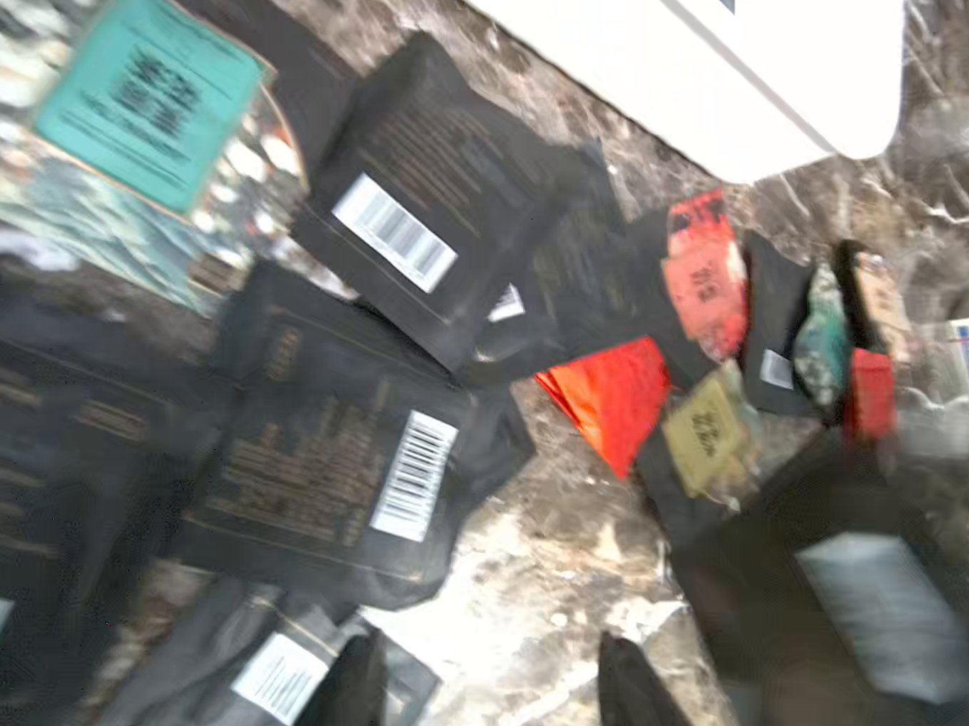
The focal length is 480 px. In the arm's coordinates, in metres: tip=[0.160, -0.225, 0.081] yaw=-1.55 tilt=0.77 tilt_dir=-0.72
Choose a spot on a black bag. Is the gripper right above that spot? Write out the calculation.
Black bag: pixel (434, 207)
Where the gripper would land: (392, 578)
Offset right in the image ≈ 0.011 m
Offset up in the image ≈ 0.110 m
Image right, in the arm's axes = (cos(yaw), sin(yaw)) = (cos(-1.55), sin(-1.55)) = (0.021, -1.000)
Image up, in the arm's axes = (-sin(yaw), cos(yaw)) = (1.000, 0.021)
Move = offset right × image right + offset up × image up = 0.011 × (0.021, -1.000) + 0.110 × (1.000, 0.021) = (0.110, -0.009) m
New position = tip + move = (0.160, -0.225) + (0.110, -0.009) = (0.270, -0.234) m
Length of the move = √(0.110² + (-0.009)²) = 0.110 m
Lined up (within 0.02 m)? 0.110 ≥ 0.02, so no
